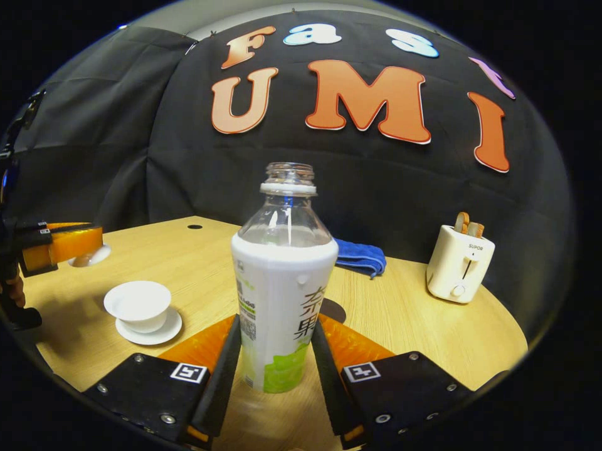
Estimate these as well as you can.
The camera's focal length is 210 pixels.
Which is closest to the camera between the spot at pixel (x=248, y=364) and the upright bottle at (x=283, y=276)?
The upright bottle at (x=283, y=276).
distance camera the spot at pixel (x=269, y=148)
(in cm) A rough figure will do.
53cm.
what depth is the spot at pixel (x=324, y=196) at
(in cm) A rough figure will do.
52cm.
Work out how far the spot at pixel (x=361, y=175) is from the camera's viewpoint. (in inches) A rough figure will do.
18in.
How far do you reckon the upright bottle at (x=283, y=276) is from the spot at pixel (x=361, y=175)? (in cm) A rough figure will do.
45cm.
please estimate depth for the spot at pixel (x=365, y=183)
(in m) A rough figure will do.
0.47m.
